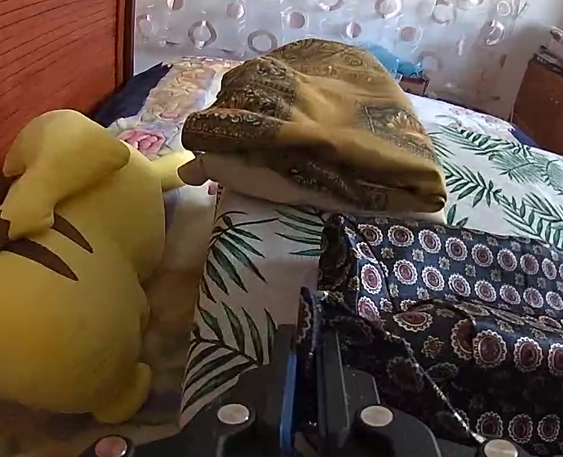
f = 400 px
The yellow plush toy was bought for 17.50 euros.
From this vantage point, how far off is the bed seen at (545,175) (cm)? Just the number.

39.2

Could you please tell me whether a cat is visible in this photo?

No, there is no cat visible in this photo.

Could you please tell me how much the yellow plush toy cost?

The yellow plush toy cost 17.50 euros.

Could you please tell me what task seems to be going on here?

Folding or arranging cloths

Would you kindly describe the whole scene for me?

A bed is covered with a white sheet printed with green leaves, and a large yellow plush toy lies along the left side. A folded olive-brown patterned cloth rests on the bed, with a dark cloth with rows of round motifs spread out in front of it. Dark gripper jaws are visible at the bottom, and a pale wall with ring patterns is in the background.

